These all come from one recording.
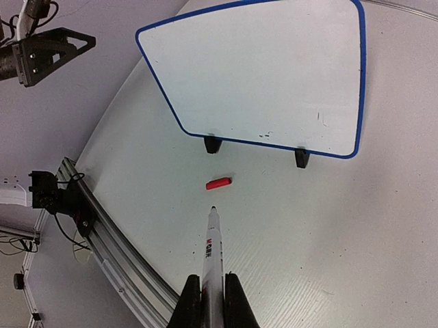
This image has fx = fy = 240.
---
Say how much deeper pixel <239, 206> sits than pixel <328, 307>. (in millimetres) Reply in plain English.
Along the optical axis, pixel <239, 206> is offset behind pixel <328, 307> by 112 millimeters.
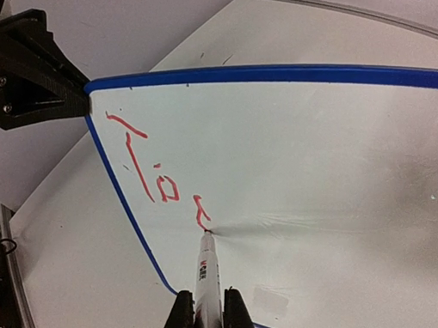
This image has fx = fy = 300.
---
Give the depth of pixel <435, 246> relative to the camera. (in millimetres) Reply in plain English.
Along the camera's viewing axis, pixel <435, 246> is 107 millimeters out.
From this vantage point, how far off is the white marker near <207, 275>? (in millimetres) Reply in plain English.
Along the camera's viewing axis, the white marker near <207, 275> is 110 millimeters out.
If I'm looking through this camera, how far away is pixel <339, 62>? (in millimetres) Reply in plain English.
Pixel <339, 62> is at a depth of 381 millimeters.
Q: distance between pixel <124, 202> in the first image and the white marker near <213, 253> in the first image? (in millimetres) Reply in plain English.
The 3D distance between pixel <124, 202> in the first image and the white marker near <213, 253> in the first image comes to 425 millimeters.
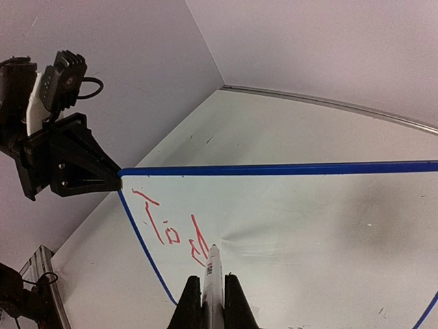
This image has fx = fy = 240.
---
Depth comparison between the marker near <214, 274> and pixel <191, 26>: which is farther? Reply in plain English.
For the marker near <214, 274> versus pixel <191, 26>, the deeper object is pixel <191, 26>.
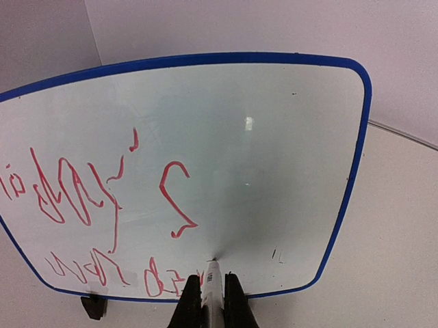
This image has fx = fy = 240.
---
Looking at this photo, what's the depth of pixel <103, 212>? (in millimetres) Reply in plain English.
Pixel <103, 212> has a depth from the camera of 150 millimeters.
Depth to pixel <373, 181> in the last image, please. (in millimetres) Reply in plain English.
From the lens, pixel <373, 181> in the last image is about 309 millimeters away.
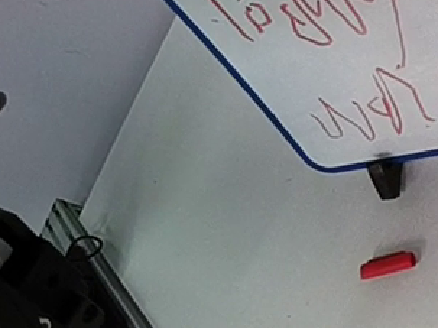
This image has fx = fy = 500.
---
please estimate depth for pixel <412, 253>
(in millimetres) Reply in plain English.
From the lens, pixel <412, 253> is about 329 millimeters away.
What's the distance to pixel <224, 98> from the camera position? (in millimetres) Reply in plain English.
In camera coordinates, pixel <224, 98> has a depth of 562 millimeters.
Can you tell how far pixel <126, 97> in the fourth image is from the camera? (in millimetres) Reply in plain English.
The estimated depth of pixel <126, 97> in the fourth image from the camera is 114 millimeters.
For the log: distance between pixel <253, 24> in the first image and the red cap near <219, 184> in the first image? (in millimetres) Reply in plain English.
Pixel <253, 24> in the first image and the red cap near <219, 184> in the first image sit about 247 millimeters from each other.
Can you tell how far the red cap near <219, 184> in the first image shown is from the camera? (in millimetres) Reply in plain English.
The red cap near <219, 184> in the first image shown sits 383 millimeters from the camera.
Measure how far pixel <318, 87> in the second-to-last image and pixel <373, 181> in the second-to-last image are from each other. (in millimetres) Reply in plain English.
The straight-line distance between pixel <318, 87> in the second-to-last image and pixel <373, 181> in the second-to-last image is 281 millimeters.
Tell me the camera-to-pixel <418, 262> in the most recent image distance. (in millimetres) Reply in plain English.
From the lens, pixel <418, 262> in the most recent image is about 327 millimeters away.
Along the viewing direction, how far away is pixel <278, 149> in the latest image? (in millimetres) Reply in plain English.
Relative to the camera, pixel <278, 149> in the latest image sits at a depth of 472 millimeters.
